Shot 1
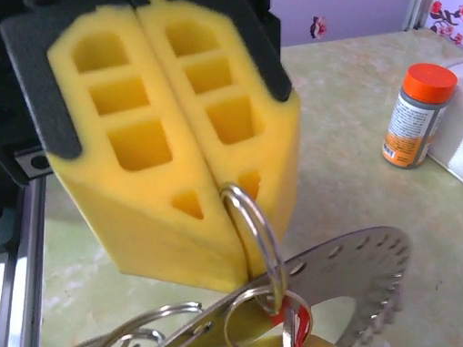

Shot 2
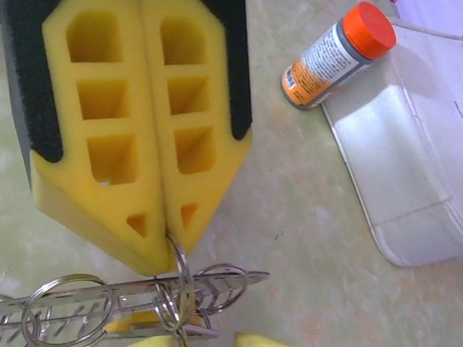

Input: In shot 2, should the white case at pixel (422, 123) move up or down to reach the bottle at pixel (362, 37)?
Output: up
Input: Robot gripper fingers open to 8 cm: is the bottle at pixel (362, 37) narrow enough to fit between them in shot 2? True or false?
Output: true
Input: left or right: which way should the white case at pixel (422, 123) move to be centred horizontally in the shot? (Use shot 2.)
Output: left
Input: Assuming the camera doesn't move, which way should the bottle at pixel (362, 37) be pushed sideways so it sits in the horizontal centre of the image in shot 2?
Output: left
